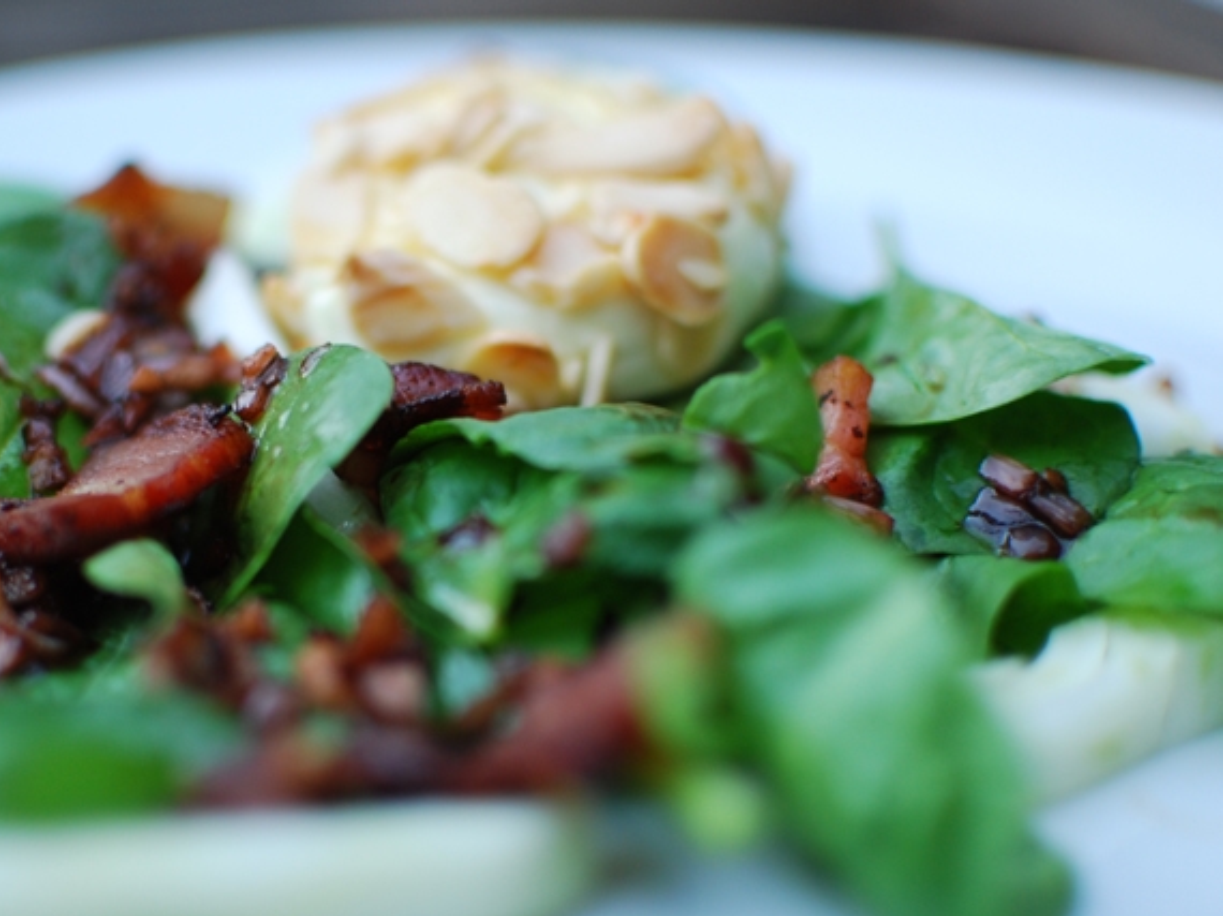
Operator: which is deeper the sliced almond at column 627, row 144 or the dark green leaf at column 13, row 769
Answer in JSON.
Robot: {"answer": "sliced almond"}
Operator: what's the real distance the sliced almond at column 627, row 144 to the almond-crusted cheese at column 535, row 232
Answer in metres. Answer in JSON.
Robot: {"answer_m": 0.018}
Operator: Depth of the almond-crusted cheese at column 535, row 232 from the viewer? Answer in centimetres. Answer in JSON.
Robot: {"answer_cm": 20.6}
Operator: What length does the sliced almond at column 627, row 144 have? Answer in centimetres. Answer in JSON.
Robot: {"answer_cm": 2.4}
